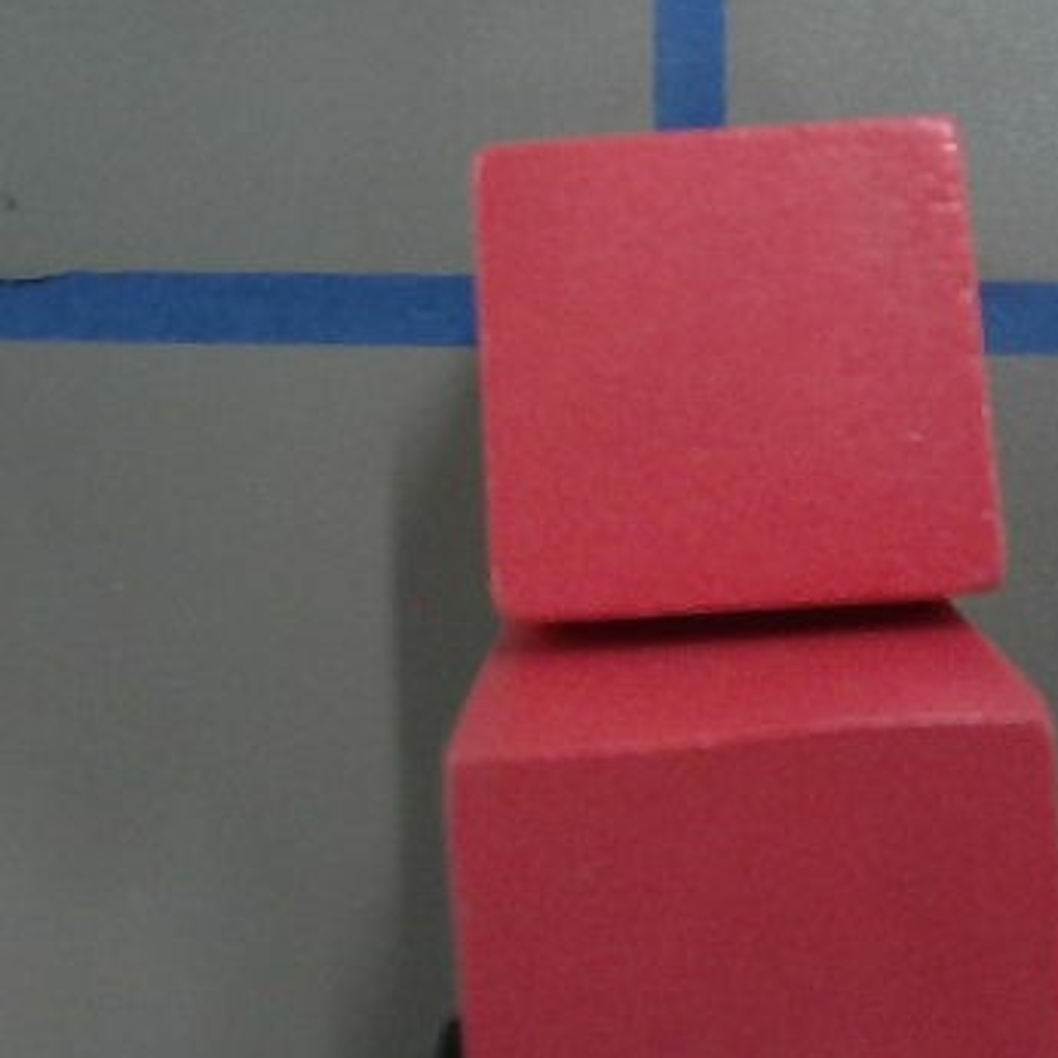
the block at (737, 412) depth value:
14.4 centimeters.
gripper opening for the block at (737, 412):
5.1 centimeters.
